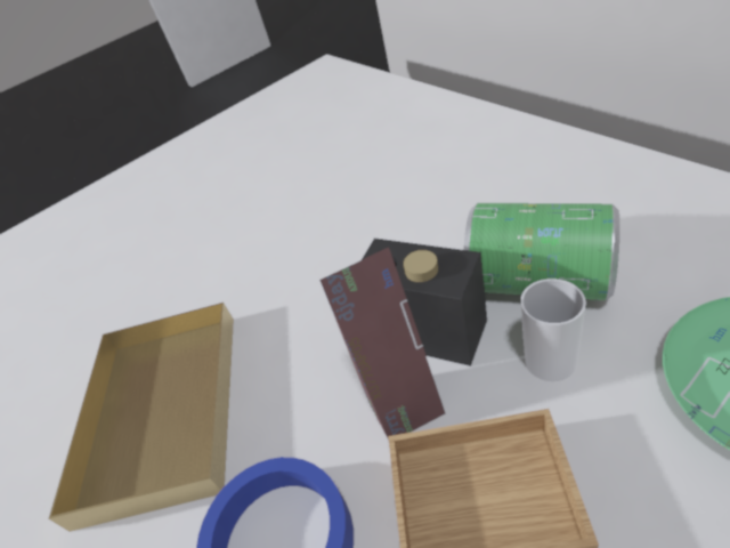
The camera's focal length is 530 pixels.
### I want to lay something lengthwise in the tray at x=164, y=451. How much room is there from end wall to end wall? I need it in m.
0.17 metres.

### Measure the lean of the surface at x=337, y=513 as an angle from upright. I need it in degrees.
89°.

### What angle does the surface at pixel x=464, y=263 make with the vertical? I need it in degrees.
90°.

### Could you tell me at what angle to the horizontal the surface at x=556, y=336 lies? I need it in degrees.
89°.

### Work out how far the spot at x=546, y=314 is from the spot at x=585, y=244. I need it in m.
0.06 metres.

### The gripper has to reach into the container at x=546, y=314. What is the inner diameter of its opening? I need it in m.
0.04 metres.

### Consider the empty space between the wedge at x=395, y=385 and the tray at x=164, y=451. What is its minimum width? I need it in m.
0.11 metres.

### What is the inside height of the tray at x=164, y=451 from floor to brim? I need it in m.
0.02 metres.

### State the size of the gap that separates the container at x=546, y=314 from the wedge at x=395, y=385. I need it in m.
0.07 metres.

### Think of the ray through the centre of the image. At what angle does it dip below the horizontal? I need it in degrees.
43°.

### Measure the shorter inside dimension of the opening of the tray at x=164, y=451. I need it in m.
0.11 metres.

